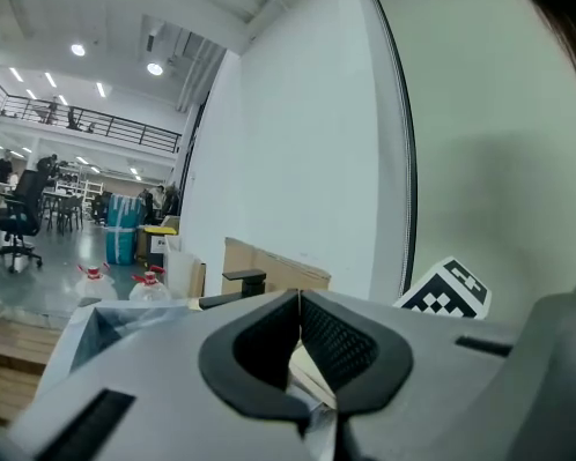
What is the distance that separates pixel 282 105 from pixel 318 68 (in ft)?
0.67

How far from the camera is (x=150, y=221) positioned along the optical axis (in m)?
4.17

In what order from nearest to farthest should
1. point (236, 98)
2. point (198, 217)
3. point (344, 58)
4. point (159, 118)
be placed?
point (344, 58) → point (236, 98) → point (198, 217) → point (159, 118)

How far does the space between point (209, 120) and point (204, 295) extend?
1768 millimetres

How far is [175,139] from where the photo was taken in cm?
508.8

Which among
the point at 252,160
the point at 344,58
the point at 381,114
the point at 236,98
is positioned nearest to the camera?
the point at 381,114

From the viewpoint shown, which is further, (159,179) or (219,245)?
(159,179)

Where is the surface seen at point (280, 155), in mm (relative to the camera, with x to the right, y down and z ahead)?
(-28, -259, 564)

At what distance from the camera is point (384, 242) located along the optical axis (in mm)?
327

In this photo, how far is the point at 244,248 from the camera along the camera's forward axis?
679 mm

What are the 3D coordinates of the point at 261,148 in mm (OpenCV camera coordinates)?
(-113, -342, 676)

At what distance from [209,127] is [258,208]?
4.965 ft

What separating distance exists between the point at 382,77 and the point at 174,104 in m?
7.55

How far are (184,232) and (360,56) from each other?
2.17 meters

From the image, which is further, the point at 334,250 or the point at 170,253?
the point at 170,253

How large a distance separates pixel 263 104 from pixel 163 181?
6260 millimetres

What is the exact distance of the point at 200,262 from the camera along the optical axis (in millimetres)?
1178

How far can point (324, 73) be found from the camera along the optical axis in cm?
41.3

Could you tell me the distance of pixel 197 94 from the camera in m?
4.26

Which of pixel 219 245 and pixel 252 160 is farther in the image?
pixel 219 245

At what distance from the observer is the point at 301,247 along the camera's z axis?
459 mm

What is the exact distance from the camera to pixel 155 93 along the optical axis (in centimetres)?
410.7

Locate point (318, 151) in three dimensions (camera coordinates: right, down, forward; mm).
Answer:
(79, -206, 420)
